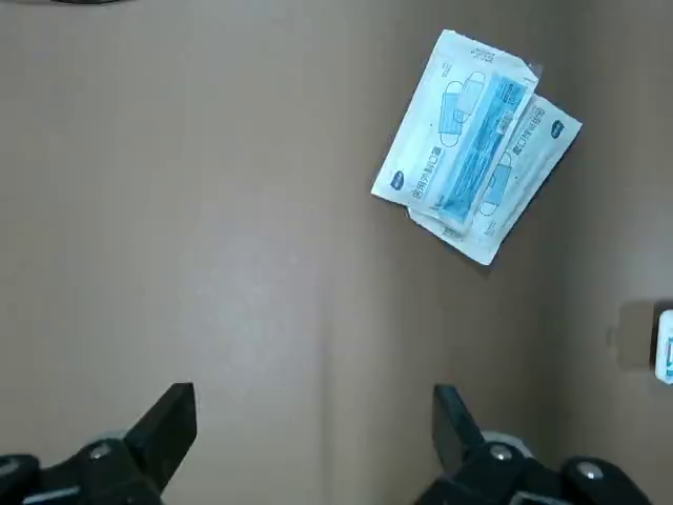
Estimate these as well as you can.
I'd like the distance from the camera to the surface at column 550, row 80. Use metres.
0.579 m

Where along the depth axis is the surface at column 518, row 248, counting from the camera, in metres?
0.608 m

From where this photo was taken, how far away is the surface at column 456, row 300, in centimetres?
61.5 cm

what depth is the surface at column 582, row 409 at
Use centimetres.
64.2 cm

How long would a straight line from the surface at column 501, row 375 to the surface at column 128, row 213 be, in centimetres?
61.1 cm

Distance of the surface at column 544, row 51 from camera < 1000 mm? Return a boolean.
true

